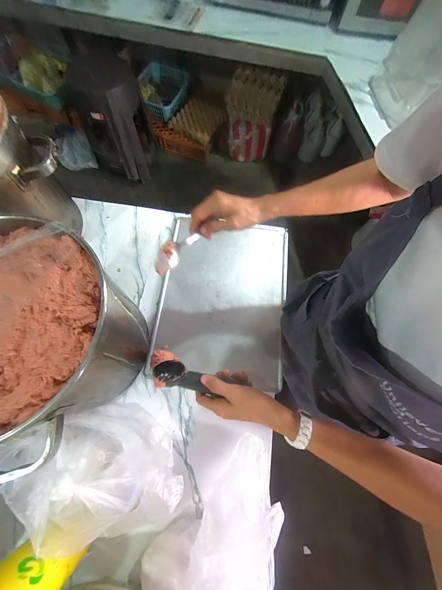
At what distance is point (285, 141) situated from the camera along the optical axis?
1675mm

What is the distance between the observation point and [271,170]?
182.6 cm

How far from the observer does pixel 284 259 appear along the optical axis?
0.645 meters

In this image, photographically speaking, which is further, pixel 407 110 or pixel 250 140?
pixel 250 140

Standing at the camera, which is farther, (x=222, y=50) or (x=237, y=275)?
(x=222, y=50)

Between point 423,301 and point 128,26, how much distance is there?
5.807ft

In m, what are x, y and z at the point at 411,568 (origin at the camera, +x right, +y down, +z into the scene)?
(0.838, 1.204, 1.021)

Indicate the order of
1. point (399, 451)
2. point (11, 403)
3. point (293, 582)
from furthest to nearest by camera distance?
point (293, 582), point (399, 451), point (11, 403)

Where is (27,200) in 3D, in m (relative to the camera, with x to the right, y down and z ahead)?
(-0.384, -0.187, 0.460)

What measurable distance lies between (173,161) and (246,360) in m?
1.476

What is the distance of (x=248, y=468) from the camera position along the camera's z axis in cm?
43.6

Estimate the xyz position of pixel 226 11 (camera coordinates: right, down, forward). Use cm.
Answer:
(2.7, -134.2, 110.0)

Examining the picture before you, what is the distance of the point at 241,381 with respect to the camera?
0.375 m

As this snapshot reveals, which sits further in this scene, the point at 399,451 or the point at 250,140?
the point at 250,140

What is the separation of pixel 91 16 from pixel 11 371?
161.9 cm

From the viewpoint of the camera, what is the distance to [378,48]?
108.2 centimetres

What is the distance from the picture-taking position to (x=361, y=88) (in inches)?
37.13

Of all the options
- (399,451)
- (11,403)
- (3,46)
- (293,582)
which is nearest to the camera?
(11,403)

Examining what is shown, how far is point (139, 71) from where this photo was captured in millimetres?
1591

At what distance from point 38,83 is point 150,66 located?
722 mm

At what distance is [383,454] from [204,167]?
1.790 m

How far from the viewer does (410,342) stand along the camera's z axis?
0.211 m

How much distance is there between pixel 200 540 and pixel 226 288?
0.480 m
